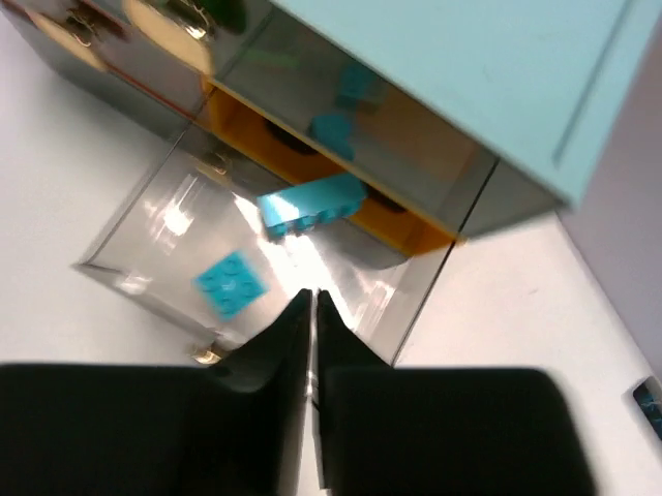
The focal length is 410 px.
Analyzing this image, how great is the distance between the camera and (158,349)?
32.0cm

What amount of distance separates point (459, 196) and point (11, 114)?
352 mm

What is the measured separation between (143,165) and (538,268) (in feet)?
1.257

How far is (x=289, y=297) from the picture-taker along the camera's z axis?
1.142ft

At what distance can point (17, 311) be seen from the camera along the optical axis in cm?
30.2

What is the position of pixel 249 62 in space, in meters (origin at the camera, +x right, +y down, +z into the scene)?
(-0.033, -0.077, 0.162)

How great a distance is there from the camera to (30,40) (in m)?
0.300

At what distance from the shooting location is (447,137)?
0.144 m

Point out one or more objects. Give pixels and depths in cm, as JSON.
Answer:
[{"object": "flat square lego", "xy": [234, 281], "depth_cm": 23.9}, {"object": "long lego", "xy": [310, 203], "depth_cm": 24.0}]

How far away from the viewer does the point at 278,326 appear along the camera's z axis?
0.105 m

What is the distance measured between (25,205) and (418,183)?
0.306 m

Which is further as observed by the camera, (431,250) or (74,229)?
(74,229)

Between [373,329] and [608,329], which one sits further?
[608,329]

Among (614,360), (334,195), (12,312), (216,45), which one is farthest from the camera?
(614,360)

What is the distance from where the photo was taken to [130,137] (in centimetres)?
33.6

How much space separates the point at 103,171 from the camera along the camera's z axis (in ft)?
1.076

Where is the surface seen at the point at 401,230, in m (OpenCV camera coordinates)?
(0.049, -0.016, 0.282)

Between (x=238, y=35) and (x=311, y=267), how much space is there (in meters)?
0.226
